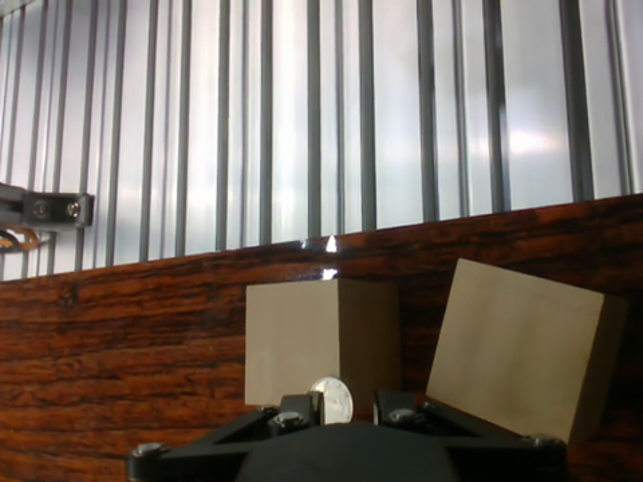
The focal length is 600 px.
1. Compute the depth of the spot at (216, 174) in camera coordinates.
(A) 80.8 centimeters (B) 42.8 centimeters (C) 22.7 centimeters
(B) 42.8 centimeters
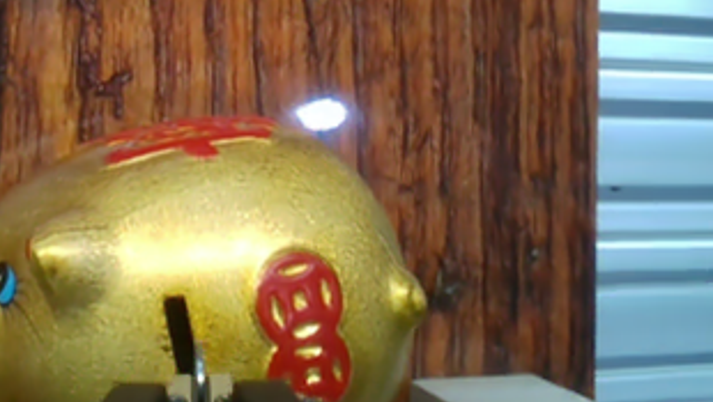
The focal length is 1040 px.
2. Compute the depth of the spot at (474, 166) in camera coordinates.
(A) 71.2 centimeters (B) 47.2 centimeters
(B) 47.2 centimeters
